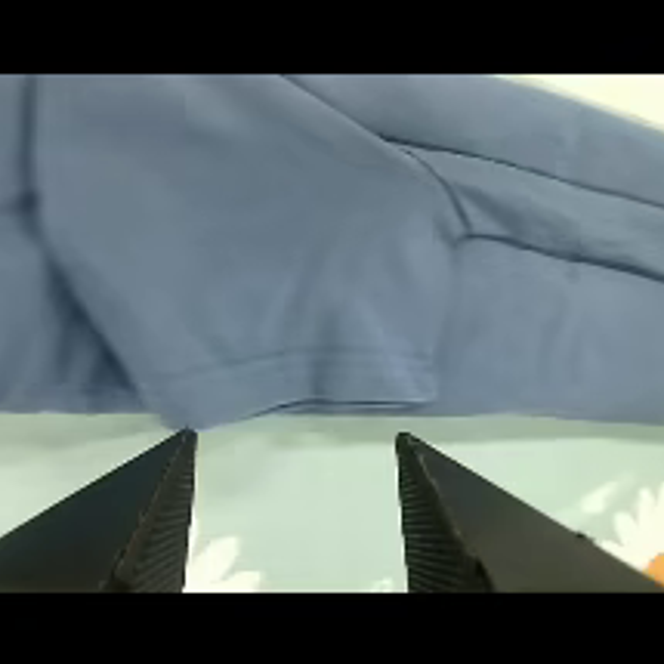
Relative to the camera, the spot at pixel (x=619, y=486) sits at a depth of 42.1 cm.
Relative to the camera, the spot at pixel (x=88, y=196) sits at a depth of 28.2 cm.
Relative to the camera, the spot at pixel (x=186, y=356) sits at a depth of 29.7 cm.
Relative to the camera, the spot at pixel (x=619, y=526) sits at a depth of 42.1 cm.
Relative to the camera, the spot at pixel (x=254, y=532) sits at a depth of 31.7 cm.
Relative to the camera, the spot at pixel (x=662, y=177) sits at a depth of 43.4 cm.
